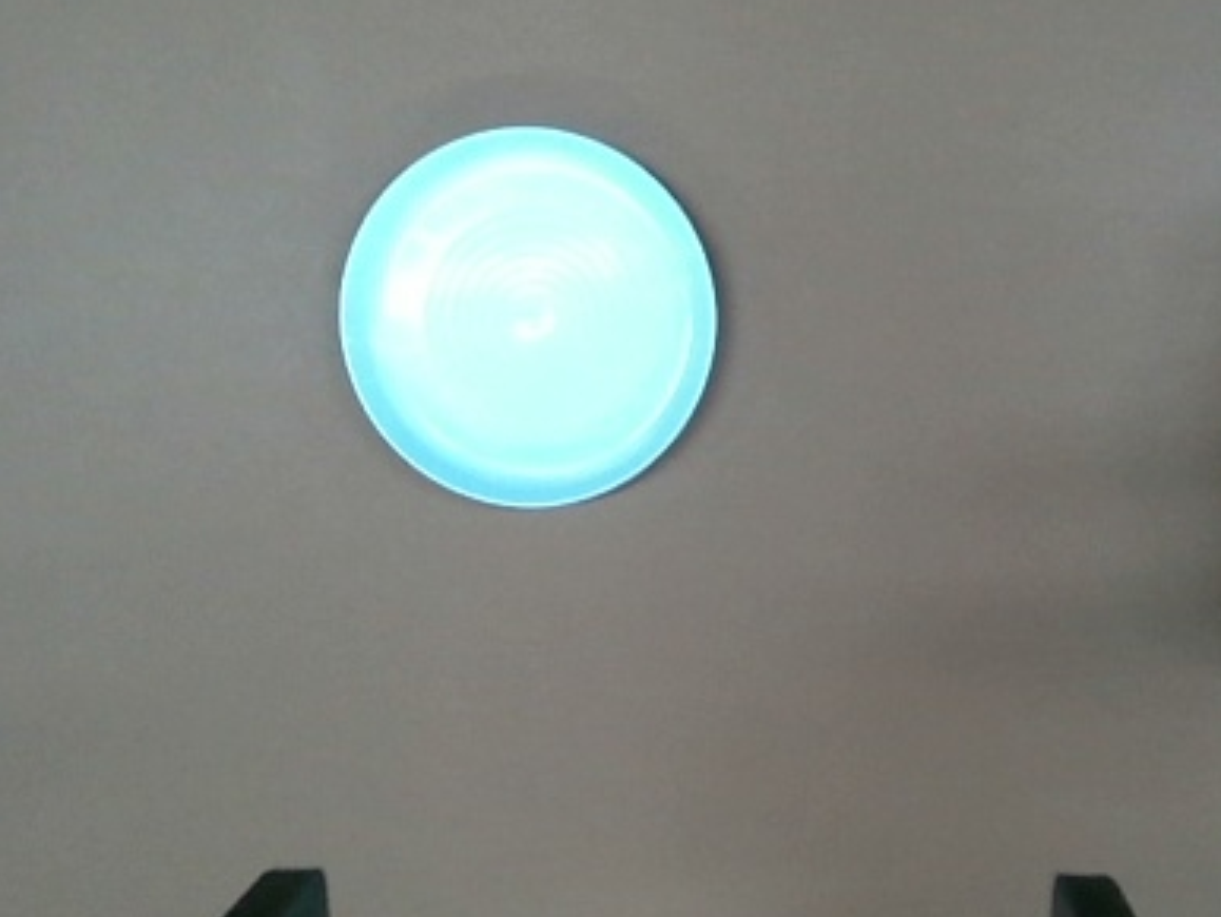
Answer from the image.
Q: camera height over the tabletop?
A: 0.622 m
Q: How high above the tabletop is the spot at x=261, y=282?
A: 0.000 m
